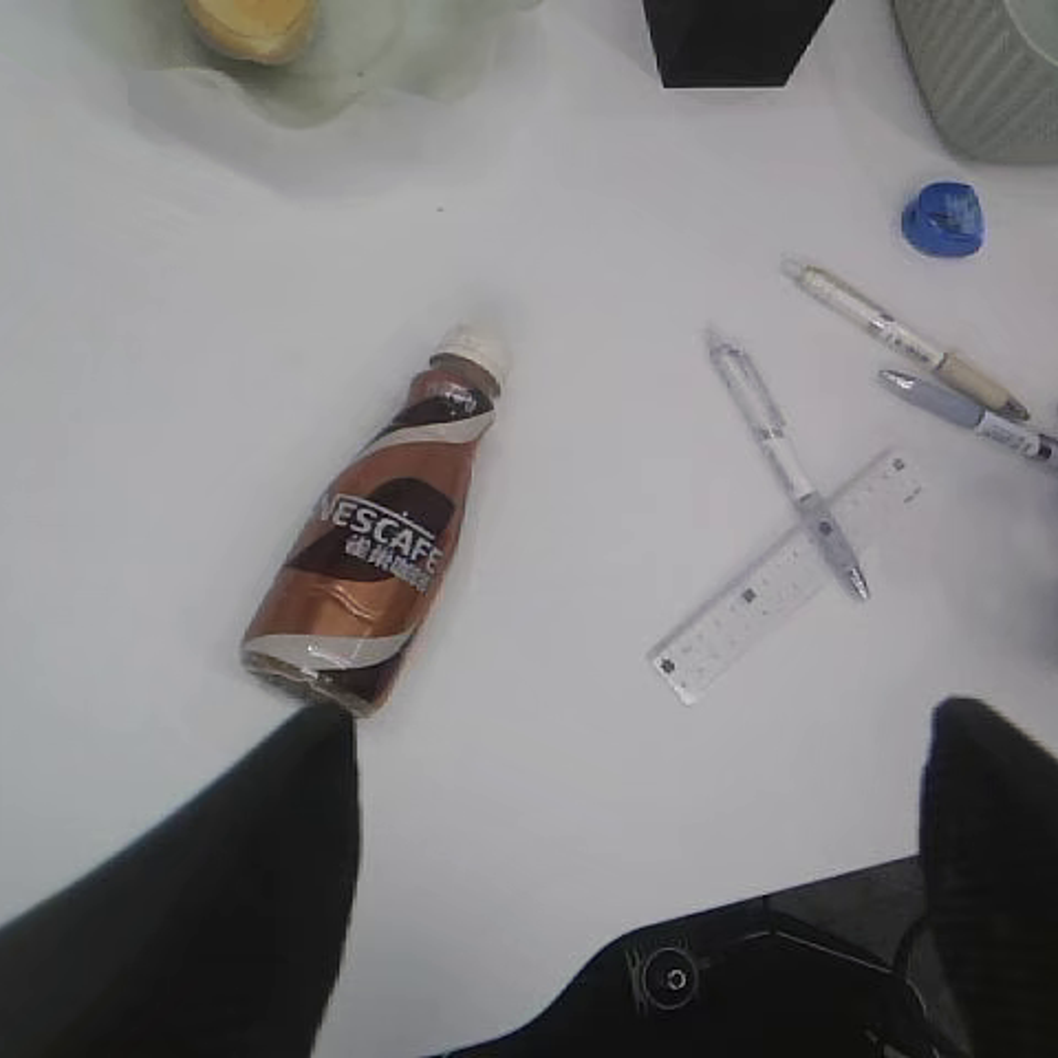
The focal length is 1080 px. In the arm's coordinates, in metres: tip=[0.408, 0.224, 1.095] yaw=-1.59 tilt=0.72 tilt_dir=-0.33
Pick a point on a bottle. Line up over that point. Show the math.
Bottle: at (353, 589)
Going straight down, the gripper lands at: (412, 819)
Gap right in the picture ~ -0.031 m
Gap up in the picture ~ 0.079 m
Picture right, in the arm's axes = (cos(yaw), sin(yaw)) = (cos(-1.59), sin(-1.59)) = (-0.019, -1.000)
Picture up, in the arm's axes = (-sin(yaw), cos(yaw)) = (1.000, -0.019)
Move = gap right * picture right + gap up * picture up = -0.031 * (-0.019, -1.000) + 0.079 * (1.000, -0.019) = (0.080, 0.029) m
Target = tip + move = (0.408, 0.224) + (0.080, 0.029) = (0.488, 0.253) m
Distance to move = sqrt(0.080**2 + 0.029**2) = 0.085 m
Lined up before moving (within 0.02 m)? 0.085 >= 0.02, so no
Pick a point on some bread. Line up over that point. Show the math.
Bread: at (265, 45)
Going straight down, the gripper lands at: (412, 819)
Gap right in the picture ~ -0.085 m
Gap up in the picture ~ 0.318 m
Picture right, in the arm's axes = (cos(yaw), sin(yaw)) = (cos(-1.59), sin(-1.59)) = (-0.019, -1.000)
Picture up, in the arm's axes = (-sin(yaw), cos(yaw)) = (1.000, -0.019)
Move = gap right * picture right + gap up * picture up = -0.085 * (-0.019, -1.000) + 0.318 * (1.000, -0.019) = (0.320, 0.079) m
Target = tip + move = (0.408, 0.224) + (0.320, 0.079) = (0.728, 0.303) m
Distance to move = sqrt(0.320**2 + 0.079**2) = 0.330 m
Lined up before moving (within 0.02 m)? 0.330 >= 0.02, so no
